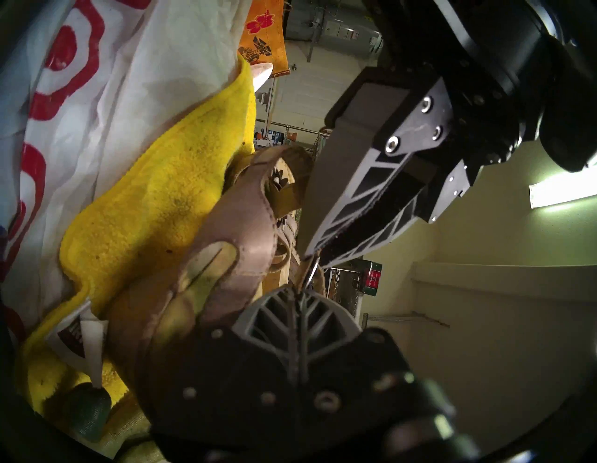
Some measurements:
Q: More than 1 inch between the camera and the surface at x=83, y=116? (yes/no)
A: Yes
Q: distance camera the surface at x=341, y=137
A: Around 3.5 inches
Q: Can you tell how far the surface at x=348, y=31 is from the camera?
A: Around 108.8 inches
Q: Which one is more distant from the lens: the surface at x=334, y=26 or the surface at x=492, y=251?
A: The surface at x=334, y=26
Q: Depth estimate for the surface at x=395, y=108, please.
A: Around 3.0 inches
